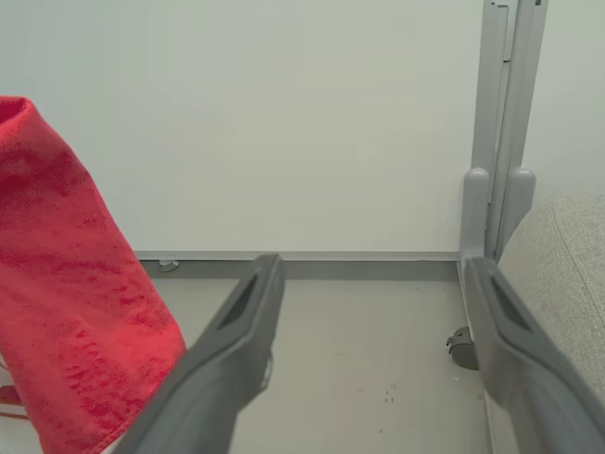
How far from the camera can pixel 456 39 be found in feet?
2.05

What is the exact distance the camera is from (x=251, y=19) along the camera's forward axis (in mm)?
673

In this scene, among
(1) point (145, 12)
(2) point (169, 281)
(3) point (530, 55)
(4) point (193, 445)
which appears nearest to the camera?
(4) point (193, 445)

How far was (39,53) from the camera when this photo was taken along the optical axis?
764 millimetres

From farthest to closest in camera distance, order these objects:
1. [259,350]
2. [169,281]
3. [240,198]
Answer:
[169,281] → [240,198] → [259,350]

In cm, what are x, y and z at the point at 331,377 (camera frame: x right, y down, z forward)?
(4.5, 23.7, 69.7)

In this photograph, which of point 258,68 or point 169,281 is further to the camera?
point 169,281

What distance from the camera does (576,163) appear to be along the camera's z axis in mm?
666

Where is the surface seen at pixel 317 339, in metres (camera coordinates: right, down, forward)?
(0.026, 0.195, 0.774)

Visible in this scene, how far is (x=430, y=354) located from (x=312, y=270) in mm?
316

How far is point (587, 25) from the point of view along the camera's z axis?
0.58 metres

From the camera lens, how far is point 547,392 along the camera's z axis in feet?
0.21

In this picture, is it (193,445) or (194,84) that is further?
(194,84)

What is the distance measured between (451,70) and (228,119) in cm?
35.0

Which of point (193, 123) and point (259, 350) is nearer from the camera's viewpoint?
point (259, 350)

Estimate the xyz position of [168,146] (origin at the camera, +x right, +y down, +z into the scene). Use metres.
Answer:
(-0.221, -0.132, 0.800)

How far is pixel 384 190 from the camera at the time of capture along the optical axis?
0.76 metres

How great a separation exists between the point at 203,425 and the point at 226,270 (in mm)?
911

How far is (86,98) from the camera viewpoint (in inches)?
30.95

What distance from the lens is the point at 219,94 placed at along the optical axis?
736 mm

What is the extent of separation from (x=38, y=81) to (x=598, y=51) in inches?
33.22

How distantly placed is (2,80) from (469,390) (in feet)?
2.92

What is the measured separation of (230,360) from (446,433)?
0.60m
